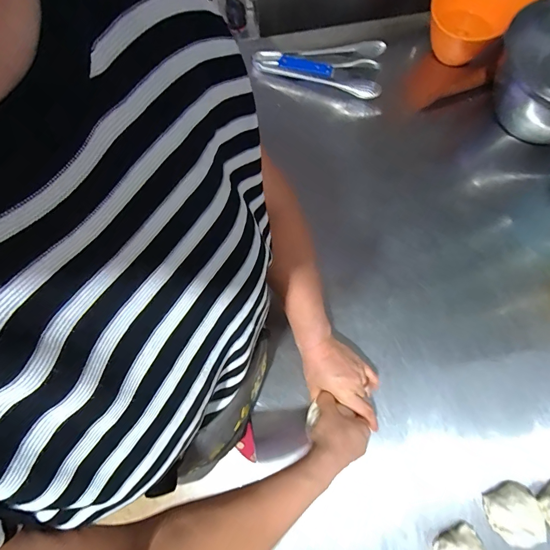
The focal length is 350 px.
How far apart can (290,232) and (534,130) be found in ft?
1.829

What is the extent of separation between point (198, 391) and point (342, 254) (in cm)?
43.1

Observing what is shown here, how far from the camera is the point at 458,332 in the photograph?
23.10 inches

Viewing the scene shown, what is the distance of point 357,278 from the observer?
0.611 metres

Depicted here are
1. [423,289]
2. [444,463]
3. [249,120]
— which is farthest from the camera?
[423,289]

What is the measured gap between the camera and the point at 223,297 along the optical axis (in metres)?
0.247

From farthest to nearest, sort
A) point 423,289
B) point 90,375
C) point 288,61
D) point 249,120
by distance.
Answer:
point 288,61
point 423,289
point 249,120
point 90,375

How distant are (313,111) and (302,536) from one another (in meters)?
0.765

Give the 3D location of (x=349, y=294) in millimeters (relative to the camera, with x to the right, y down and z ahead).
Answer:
(128, 34, 602)

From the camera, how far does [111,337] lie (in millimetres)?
188

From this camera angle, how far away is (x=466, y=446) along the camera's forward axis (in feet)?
1.744

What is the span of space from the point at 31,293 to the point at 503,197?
2.750 feet

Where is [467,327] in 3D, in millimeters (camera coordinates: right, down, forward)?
(323, 88, 589)

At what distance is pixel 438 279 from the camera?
0.614m

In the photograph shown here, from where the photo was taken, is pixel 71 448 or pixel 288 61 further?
pixel 288 61

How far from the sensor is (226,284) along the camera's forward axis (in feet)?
0.813

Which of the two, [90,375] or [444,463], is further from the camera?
[444,463]

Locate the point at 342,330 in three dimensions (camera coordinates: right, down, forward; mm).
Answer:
(111, 92, 583)

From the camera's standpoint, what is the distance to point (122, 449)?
20.0 cm

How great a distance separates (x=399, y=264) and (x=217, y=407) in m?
0.430

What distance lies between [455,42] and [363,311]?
0.560 meters

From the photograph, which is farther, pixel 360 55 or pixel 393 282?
pixel 360 55

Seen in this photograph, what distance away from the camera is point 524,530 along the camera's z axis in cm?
45.6
